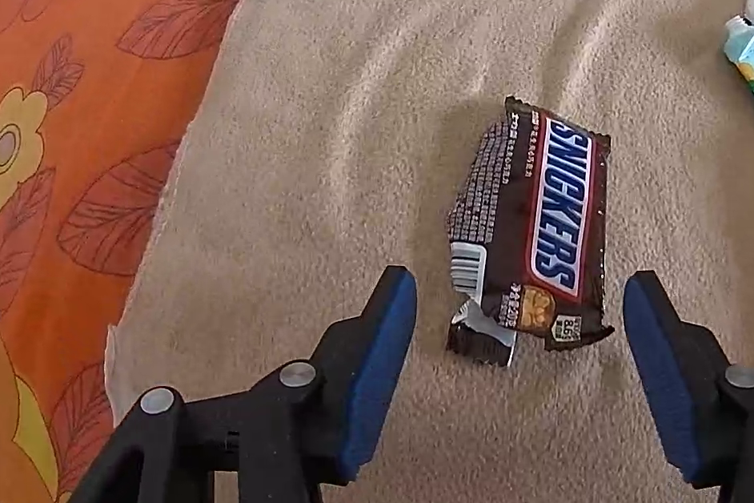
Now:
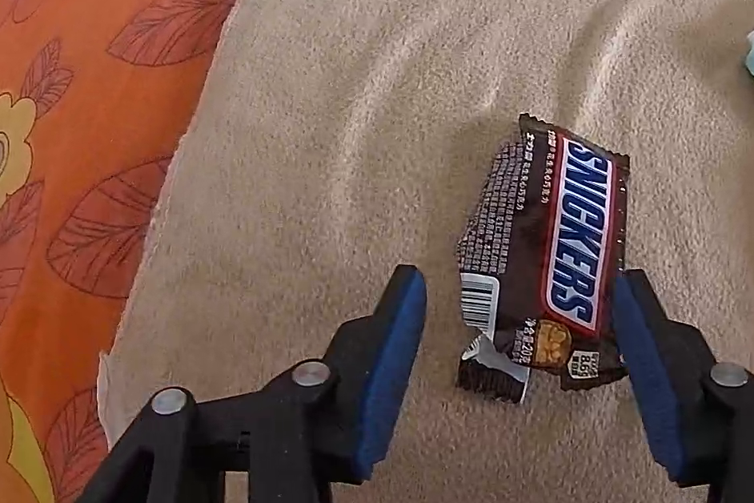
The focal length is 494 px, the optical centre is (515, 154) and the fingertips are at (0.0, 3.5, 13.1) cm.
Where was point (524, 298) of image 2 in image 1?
[509, 266]
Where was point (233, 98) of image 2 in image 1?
[238, 86]
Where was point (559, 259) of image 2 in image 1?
[542, 229]
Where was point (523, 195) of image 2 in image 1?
[508, 169]
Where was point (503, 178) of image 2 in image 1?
[489, 154]
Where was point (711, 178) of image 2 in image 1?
[690, 157]
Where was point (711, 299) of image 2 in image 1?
[692, 271]
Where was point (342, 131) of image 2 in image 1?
[340, 115]
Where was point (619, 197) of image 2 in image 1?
[599, 172]
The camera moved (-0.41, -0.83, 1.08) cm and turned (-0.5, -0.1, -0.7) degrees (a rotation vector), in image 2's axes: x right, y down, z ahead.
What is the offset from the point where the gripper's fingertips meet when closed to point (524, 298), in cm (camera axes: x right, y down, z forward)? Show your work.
In image 1: (509, 266)
Lens distortion: small
Without the rotation = (509, 266) rotated by (0.5, 0.1, 0.7) degrees = (509, 261)
Disparity in y = 261 − 298 = -37 px
Pixels from centre = 261 − 154 = 107 px
Depth = (focal length × move down − pixels from centre × move ahead) ÷ disparity = (494 × (-0.83) − 107 × 1.08) ÷ (-37) = (-410.02 − 115.56) ÷ (-37) = -525.58 ÷ (-37) = 14.2 cm
Right of the camera ≈ 0.2 cm
Down from the camera ≈ 4.3 cm
Offset = (right, down, depth) − fingertips = (0.2, 4.3, 14.2) − (0.0, 3.5, 13.1) = (0.2, 0.8, 1.1) cm
Is that point where the fingertips would close? maybe
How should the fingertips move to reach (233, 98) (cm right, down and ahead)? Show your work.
In image 1: (238, 86)
Lens distortion: too large to triangulate
Depth ≈ 15.0 cm
Right of the camera ≈ -9.8 cm
Down from the camera ≈ -1.9 cm
Offset = (right, down, depth) − fingertips = (-9.8, -1.9, 15.0) − (0.0, 3.5, 13.1) = (-9.8, -5.4, 1.9) cm
Is that point where the fingertips would close? no
